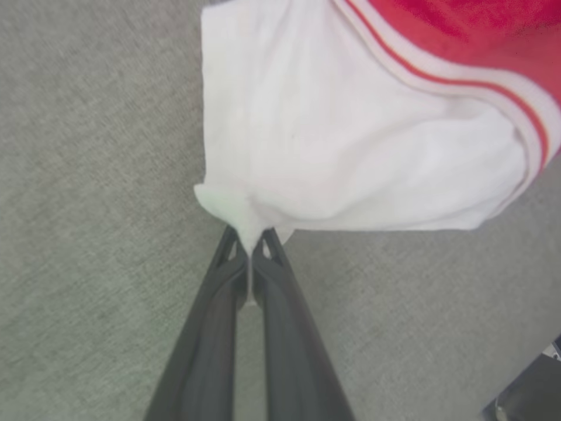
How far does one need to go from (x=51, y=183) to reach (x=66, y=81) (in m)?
0.041

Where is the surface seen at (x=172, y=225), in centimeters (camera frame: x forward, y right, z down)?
(11.1, -4.3, 0.6)

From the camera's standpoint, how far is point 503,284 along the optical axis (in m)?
0.146

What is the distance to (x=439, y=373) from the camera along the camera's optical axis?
0.143 meters

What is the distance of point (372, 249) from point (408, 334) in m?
0.045

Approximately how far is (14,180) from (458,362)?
0.700 ft

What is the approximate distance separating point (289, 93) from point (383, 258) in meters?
0.080

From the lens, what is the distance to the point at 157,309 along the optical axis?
11.1 centimetres

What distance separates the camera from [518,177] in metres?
0.128

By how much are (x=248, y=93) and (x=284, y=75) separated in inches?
0.60

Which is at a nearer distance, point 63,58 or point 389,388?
point 63,58

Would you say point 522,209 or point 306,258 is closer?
point 306,258

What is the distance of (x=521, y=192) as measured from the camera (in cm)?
14.0

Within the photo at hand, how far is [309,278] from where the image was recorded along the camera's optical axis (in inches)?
4.85

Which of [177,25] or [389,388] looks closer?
[177,25]

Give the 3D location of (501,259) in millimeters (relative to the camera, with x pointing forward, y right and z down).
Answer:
(144, 107, 24)

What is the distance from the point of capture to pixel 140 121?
0.356 feet

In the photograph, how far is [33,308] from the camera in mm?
103

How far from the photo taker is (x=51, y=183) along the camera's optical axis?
10.4 cm

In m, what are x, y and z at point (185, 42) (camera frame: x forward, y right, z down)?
(0.111, -0.039, -0.069)
